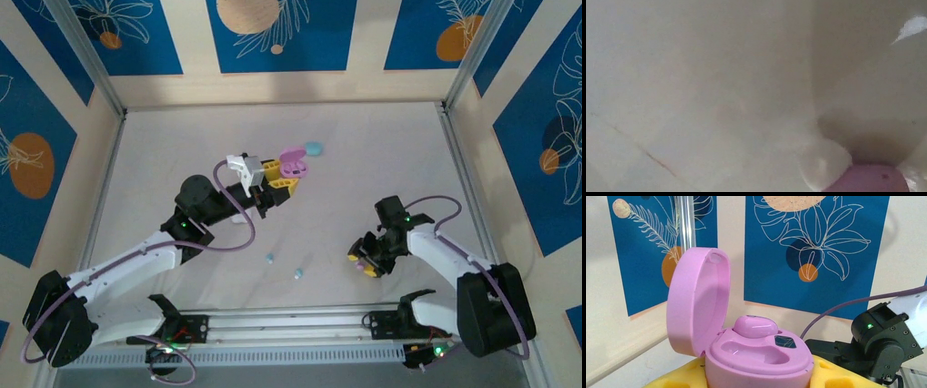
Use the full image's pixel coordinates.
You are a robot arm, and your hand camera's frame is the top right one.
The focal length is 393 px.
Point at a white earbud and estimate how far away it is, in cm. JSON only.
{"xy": [824, 163], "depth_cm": 9.2}
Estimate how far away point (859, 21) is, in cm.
7.1
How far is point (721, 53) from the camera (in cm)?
9.1
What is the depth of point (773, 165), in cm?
11.3
